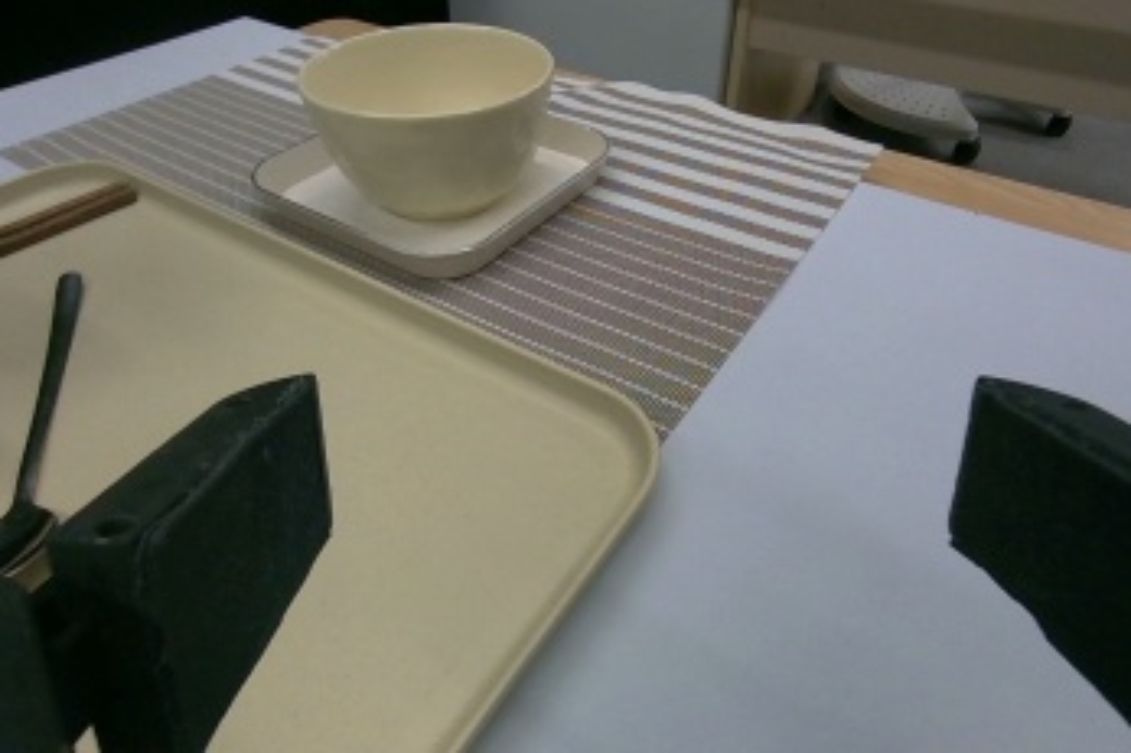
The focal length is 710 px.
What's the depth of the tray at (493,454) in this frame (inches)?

Estimated at 9.5 in.

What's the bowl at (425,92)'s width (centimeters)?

10.0 cm wide.

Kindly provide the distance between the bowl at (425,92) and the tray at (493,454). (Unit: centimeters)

Just about 23.5 cm.

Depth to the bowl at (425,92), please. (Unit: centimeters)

About 38.6 cm.

